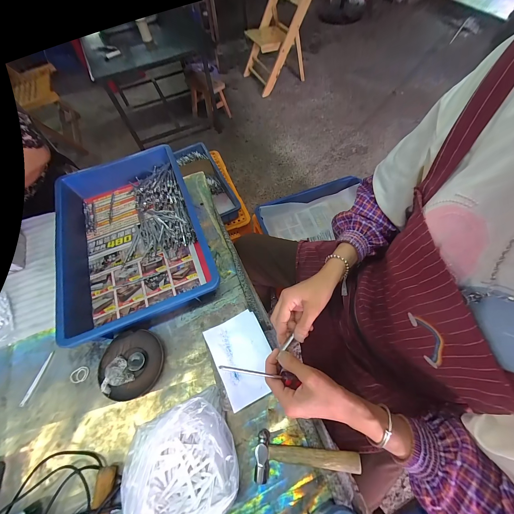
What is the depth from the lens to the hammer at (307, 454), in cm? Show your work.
Edge pixels: (254, 456), (360, 456)
Physical size across the line of sight ~ 16.1 cm
Size in pixels = 360 - 254 = 106 px
Focal length ~ 230 px
Distance from the camera = focal length * physical size / size in pixels = 230 * 16.1 / 106 = 34.9 cm
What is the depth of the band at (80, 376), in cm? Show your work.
Edge pixels: (70, 381), (89, 369)
Physical size across the line of sight ~ 4.3 cm
Size in pixels = sqrt((89 - 70)**2 + (381 - 369)**2) = 22 px
Distance from the camera = focal length * physical size / size in pixels = 230 * 4.3 / 22 = 45.0 cm
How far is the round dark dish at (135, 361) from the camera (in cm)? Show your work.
Edge pixels: (128, 330), (128, 401)
Physical size across the line of sight ~ 13.2 cm
Size in pixels = 401 - 330 = 71 px
Distance from the camera = focal length * physical size / size in pixels = 230 * 13.2 / 71 = 42.8 cm
